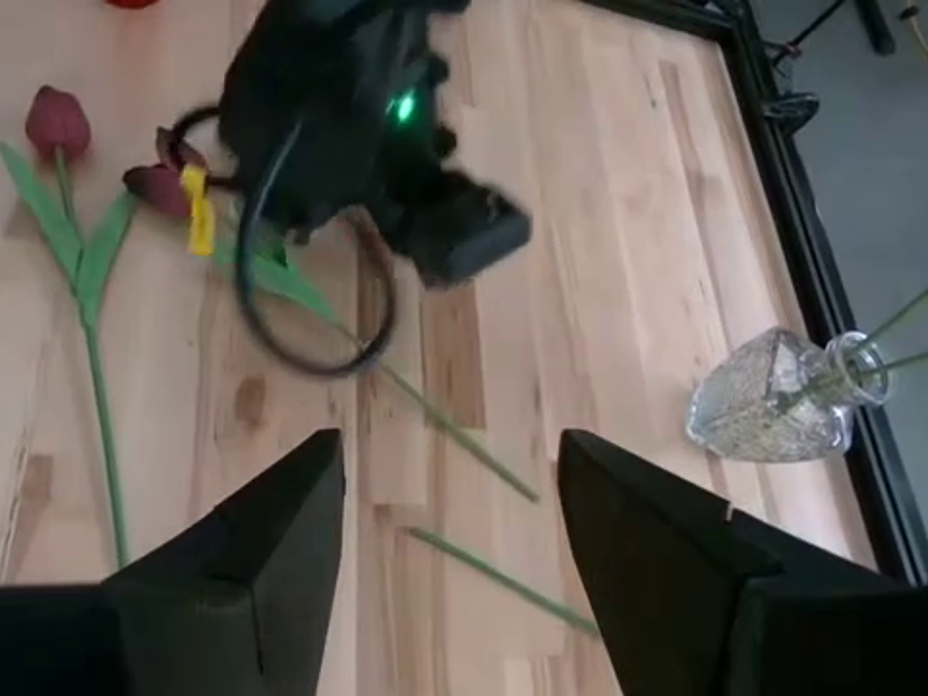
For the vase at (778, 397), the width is 3 inches.
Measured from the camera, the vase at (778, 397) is 15 inches away.
